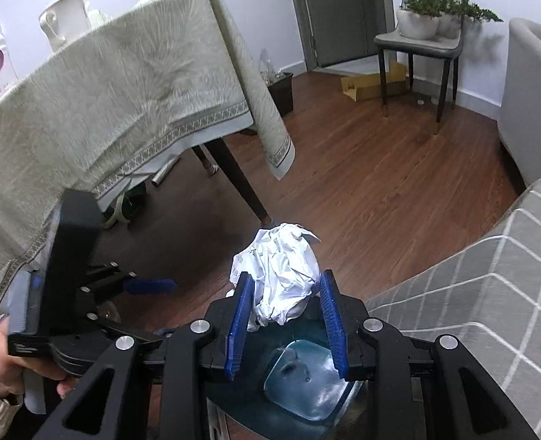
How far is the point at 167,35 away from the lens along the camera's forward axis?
1.002 ft

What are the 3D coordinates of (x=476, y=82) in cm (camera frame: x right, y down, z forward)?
(116.8, -78.3, 94.3)

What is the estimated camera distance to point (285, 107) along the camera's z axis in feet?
4.530

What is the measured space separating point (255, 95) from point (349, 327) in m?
0.448

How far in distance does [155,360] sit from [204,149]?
1410 mm

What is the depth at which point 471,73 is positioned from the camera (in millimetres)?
939

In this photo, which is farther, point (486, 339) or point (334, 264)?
point (334, 264)

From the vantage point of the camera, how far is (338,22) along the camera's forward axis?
173.0 centimetres

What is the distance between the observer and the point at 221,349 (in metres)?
0.071

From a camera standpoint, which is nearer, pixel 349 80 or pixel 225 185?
pixel 225 185

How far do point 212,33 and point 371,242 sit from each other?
2.231ft

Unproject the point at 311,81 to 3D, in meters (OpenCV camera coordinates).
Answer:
(0.309, -1.071, 1.759)

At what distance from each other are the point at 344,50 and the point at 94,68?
2.355 meters

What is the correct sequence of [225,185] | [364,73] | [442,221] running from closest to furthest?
[442,221]
[225,185]
[364,73]

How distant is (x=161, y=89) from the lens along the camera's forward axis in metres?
0.358

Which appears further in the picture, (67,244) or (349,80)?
(349,80)

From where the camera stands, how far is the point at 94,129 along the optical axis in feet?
1.033

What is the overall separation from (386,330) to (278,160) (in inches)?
19.04

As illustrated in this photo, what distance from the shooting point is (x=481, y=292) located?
10.0cm

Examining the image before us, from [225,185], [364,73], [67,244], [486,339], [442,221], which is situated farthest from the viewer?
[364,73]

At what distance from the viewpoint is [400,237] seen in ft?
2.336

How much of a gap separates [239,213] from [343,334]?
89.0 cm

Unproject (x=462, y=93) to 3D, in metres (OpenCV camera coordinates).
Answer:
(1.130, -0.747, 1.062)
